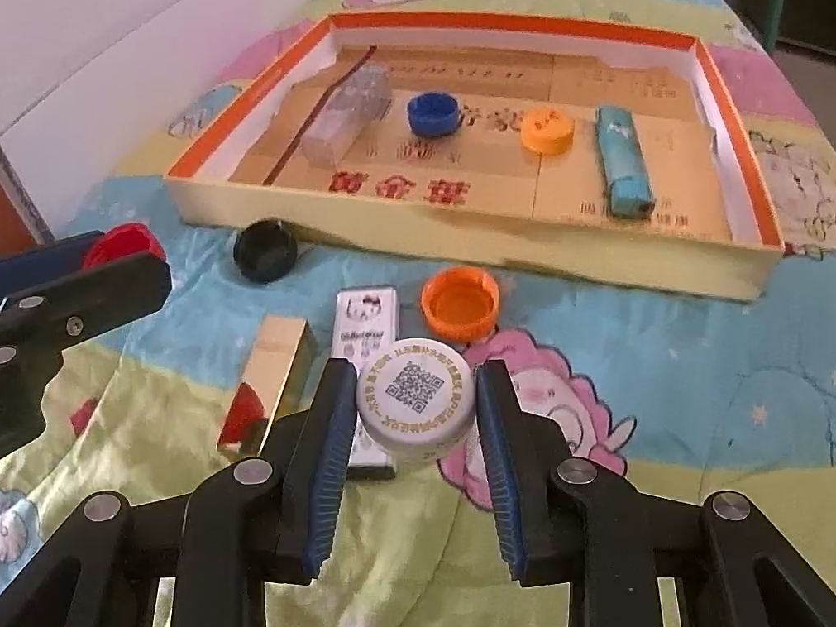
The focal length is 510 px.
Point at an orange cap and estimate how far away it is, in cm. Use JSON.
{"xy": [460, 302], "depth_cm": 20.7}
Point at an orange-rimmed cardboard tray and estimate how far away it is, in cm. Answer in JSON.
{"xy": [471, 246], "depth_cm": 21.7}
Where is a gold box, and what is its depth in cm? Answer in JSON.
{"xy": [277, 366], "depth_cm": 17.9}
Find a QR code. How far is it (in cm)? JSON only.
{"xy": [415, 399], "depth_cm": 11.7}
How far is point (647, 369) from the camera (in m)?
0.179
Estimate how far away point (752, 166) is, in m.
0.213
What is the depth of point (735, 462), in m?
0.146
